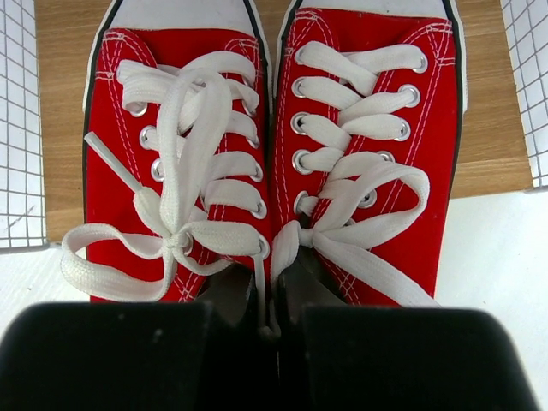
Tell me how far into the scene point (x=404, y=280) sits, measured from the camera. 11.4 cm.
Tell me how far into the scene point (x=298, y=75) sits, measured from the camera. 13.0 cm.
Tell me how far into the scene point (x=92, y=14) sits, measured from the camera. 21.1 cm.
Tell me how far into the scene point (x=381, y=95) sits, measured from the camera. 12.9 cm.
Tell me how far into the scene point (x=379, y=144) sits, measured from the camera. 12.7 cm.
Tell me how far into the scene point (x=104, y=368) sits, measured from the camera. 3.1 cm.
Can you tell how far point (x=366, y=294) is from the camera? 11.4 cm.
